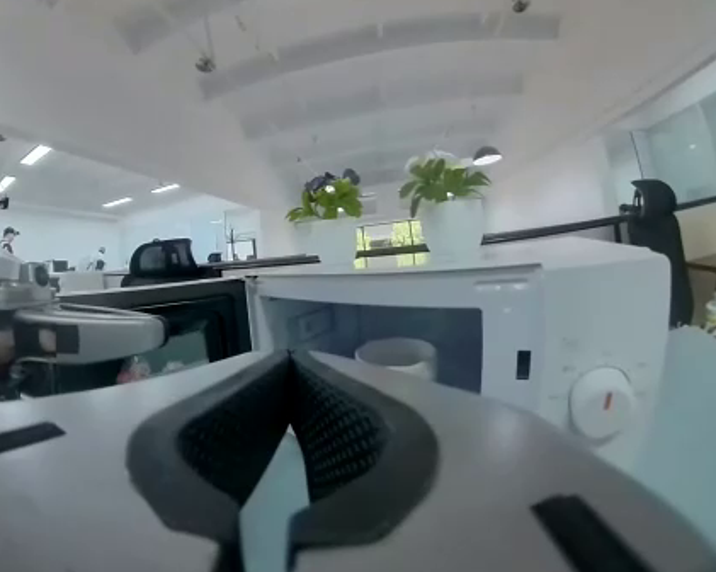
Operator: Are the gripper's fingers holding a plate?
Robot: No, they aren't.
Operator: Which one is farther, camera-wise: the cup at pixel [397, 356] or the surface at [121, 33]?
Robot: the surface at [121, 33]
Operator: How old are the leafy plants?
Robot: The photo can't show their age.
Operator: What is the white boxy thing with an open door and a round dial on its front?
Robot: A microwave oven.
